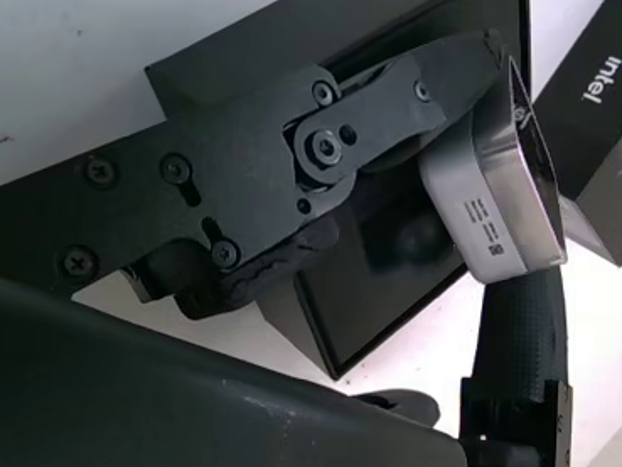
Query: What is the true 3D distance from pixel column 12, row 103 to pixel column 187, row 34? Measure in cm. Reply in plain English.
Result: From pixel column 12, row 103 to pixel column 187, row 34 it is 4.0cm.
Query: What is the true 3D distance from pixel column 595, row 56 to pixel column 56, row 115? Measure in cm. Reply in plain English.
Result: From pixel column 595, row 56 to pixel column 56, row 115 it is 19.8cm.
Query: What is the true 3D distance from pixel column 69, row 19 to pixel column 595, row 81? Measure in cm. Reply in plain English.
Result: From pixel column 69, row 19 to pixel column 595, row 81 it is 19.0cm.
